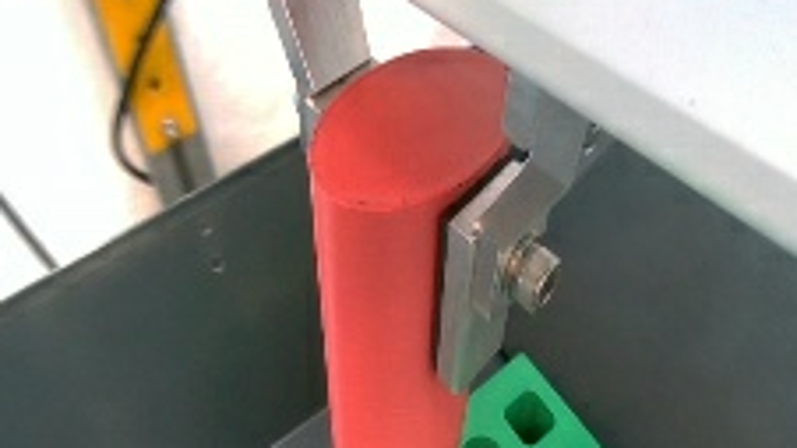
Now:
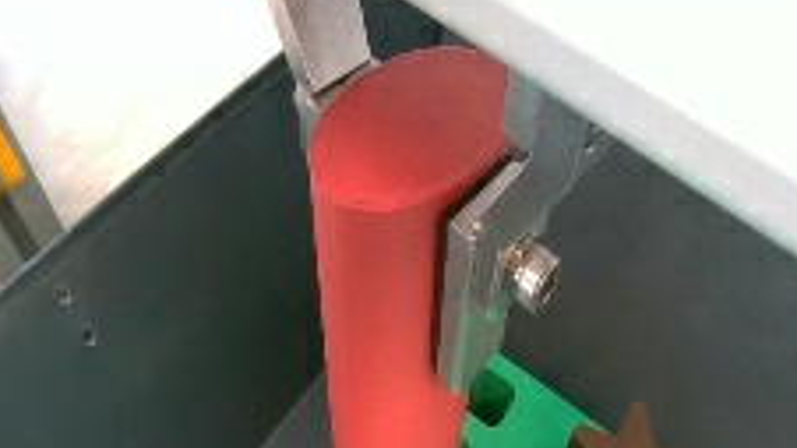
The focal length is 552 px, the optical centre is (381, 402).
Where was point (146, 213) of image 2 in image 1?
[275, 181]
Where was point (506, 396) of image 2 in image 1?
[545, 421]
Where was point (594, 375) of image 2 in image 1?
[639, 433]
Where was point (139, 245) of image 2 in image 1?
[265, 204]
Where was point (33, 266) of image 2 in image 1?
[187, 200]
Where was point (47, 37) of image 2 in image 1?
[232, 26]
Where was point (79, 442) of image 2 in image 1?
[196, 342]
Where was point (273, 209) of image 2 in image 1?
hidden
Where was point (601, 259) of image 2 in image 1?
[664, 328]
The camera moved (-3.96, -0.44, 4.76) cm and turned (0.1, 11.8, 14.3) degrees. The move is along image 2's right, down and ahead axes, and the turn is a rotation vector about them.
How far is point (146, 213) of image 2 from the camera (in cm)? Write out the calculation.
Match in image 1: (275, 181)
Lens distortion: small, but non-square pixels can throw off triangulation
Estimated depth ≈ 26.4 cm
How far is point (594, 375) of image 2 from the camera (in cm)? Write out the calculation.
Match in image 1: (639, 433)
Lens distortion: small
Without the rotation = (639, 433) rotated by (-0.1, -11.8, -14.3) degrees = (512, 385)
Parallax in x = 512 - 594 = -82 px
Pixels from centre = 512 - 381 = 131 px
Depth = (focal length · move right - pixels from centre · move ahead) / parallax = (552 · (-3.96) - 131 · 4.76) / (-82) = (-2185.92 - 623.56) / (-82) = -2809.48 / (-82) = 34.3 cm
